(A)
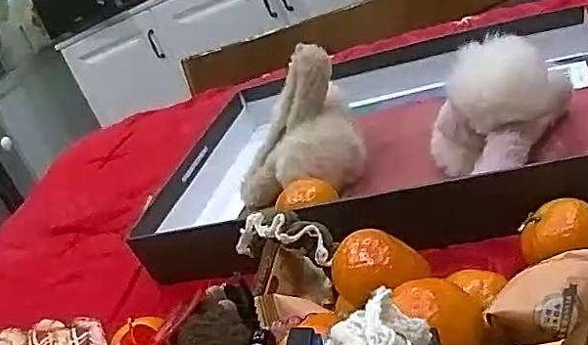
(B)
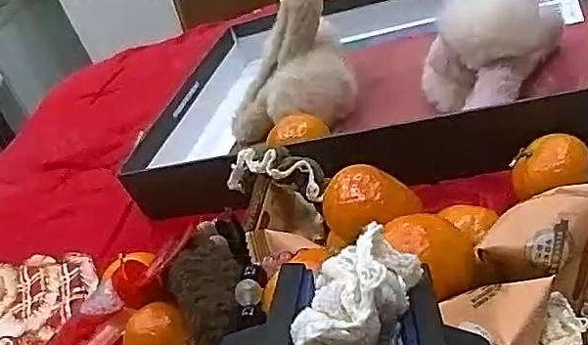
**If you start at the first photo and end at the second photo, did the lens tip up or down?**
Down.

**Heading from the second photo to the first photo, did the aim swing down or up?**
Up.

